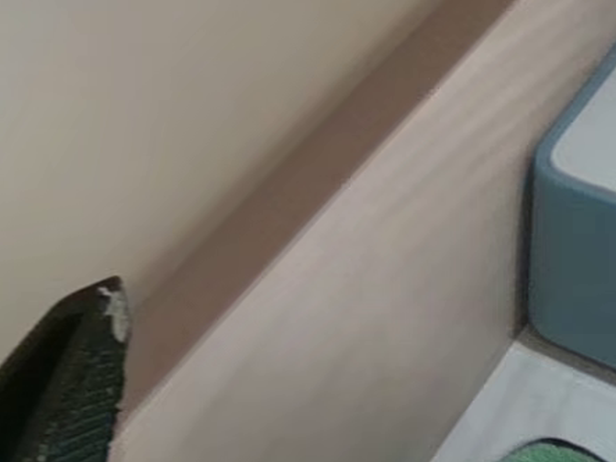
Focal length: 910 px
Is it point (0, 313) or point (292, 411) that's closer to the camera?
point (0, 313)
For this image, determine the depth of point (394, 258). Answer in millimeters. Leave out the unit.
233
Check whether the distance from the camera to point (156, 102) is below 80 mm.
No.
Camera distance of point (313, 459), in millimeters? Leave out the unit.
233
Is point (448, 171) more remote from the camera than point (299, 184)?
Yes.
